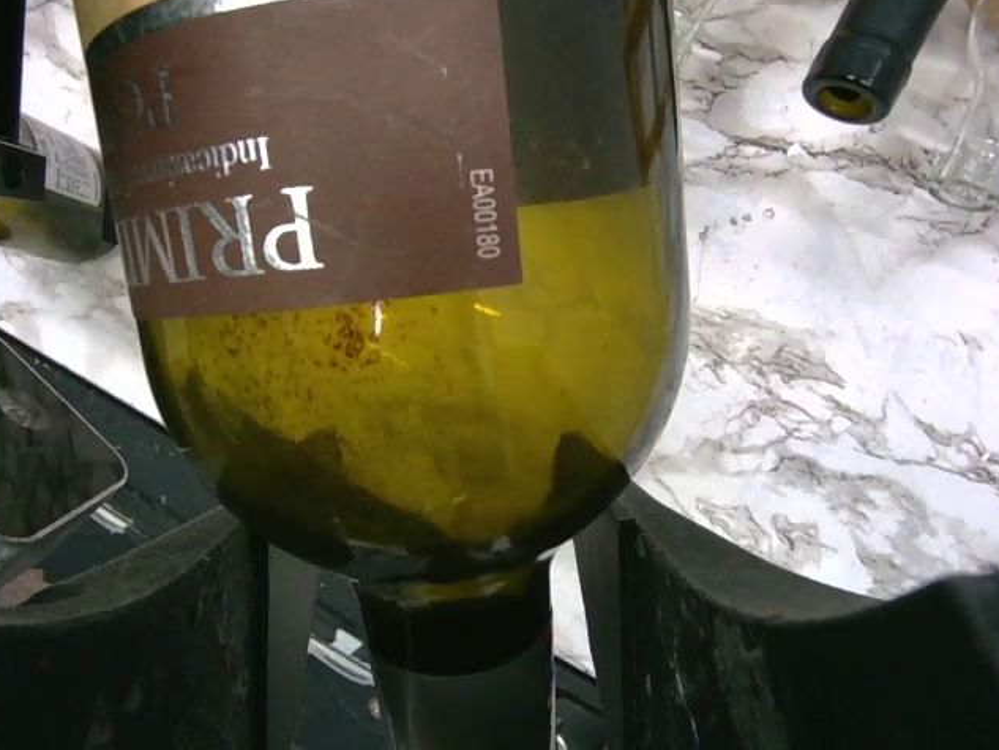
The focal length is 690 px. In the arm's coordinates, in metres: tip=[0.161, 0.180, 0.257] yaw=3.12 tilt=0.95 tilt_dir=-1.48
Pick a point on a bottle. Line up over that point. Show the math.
Bottle: at (395, 158)
Spot straight below the gripper: (451, 462)
Offset right in the picture: about 0.011 m, ignoring height (the point only appears left of the landing spot because of the viewpoint)
Offset up in the picture: about 0.035 m
Picture right, in the arm's axes = (cos(yaw), sin(yaw)) = (cos(3.12), sin(3.12)) = (-1.000, 0.022)
Picture up, in the arm's axes = (-sin(yaw), cos(yaw)) = (-0.022, -1.000)
Move = offset right * picture right + offset up * picture up = 0.011 * (-1.000, 0.022) + 0.035 * (-0.022, -1.000) = (-0.012, -0.035) m
New position = tip + move = (0.161, 0.180) + (-0.012, -0.035) = (0.149, 0.145) m
Distance to move = sqrt((-0.012)^2 + (-0.035)^2) = 0.037 m
Lined up before the move (within 0.02 m)? 0.037 >= 0.02, so no
